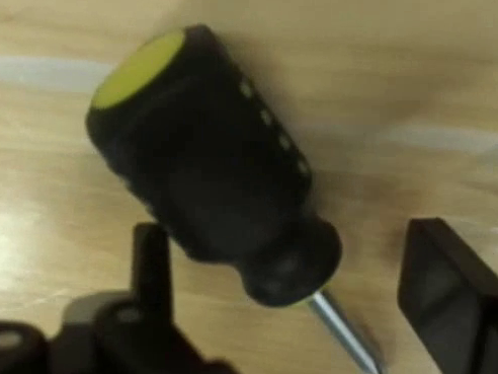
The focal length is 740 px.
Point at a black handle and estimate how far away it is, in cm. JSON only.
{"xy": [236, 181], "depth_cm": 15.4}
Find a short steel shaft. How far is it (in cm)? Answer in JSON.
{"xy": [348, 334], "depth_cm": 18.6}
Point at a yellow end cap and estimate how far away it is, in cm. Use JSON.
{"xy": [137, 70], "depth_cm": 15.5}
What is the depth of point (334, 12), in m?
0.160
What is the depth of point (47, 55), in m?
0.170
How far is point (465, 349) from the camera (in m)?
0.143
